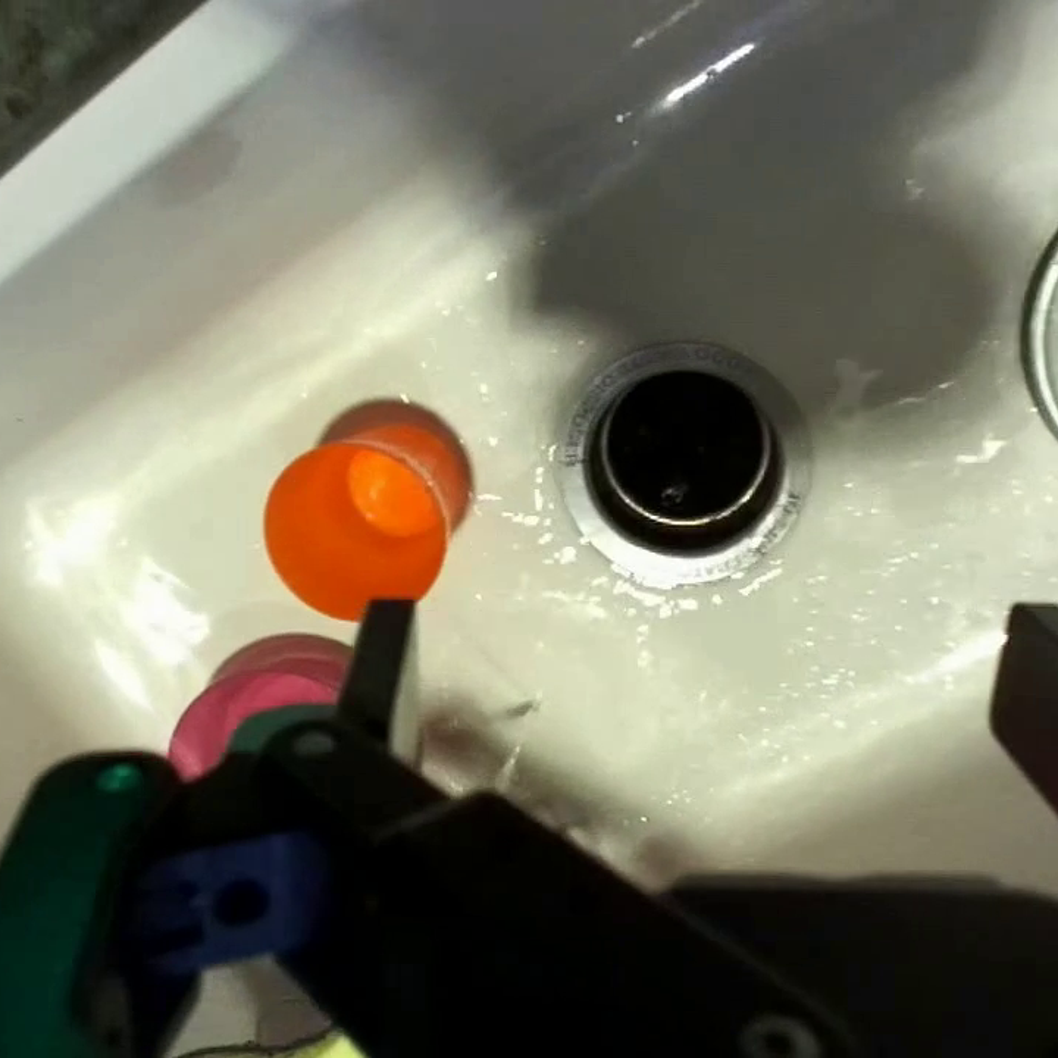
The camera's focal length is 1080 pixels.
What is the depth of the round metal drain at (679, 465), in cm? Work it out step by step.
Physical size ≈ 11.3 cm
Opposite edges: (596, 549), (771, 375)
Apparent size = √((771 − 596)² + (549 − 375)²) = 247 px
Distance from the camera = focal length × physical size ÷ apparent size = 1080 × 11.3 ÷ 247 = 49.4 cm
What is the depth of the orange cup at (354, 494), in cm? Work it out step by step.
Physical size ≈ 7.2 cm
Opposite edges: (310, 450), (435, 575)
Apparent size = √((435 − 310)² + (575 − 450)²) = 177 px
Distance from the camera = focal length × physical size ÷ apparent size = 1080 × 7.2 ÷ 177 = 43.9 cm
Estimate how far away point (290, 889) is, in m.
0.12
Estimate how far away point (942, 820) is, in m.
0.46
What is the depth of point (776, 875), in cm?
50.1
